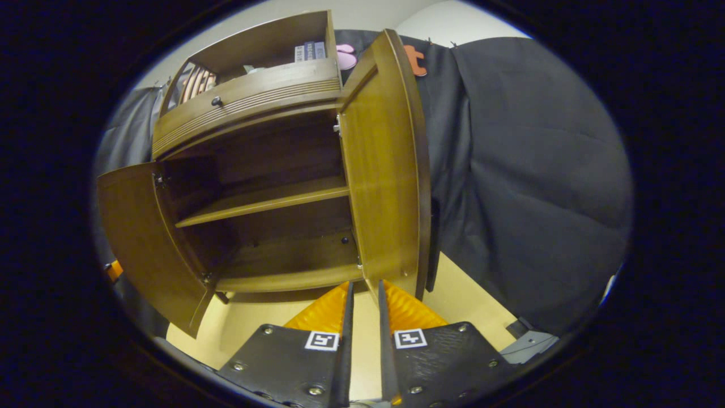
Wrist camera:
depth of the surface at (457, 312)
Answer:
39.1 cm
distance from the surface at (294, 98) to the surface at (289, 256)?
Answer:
59.3 cm
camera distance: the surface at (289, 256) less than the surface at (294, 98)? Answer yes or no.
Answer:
no
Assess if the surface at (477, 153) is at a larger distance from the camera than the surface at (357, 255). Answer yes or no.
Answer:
yes
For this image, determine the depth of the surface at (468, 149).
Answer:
84.2 cm
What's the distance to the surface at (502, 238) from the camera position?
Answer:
74.6 cm
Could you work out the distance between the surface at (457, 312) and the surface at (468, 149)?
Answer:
90.2 cm
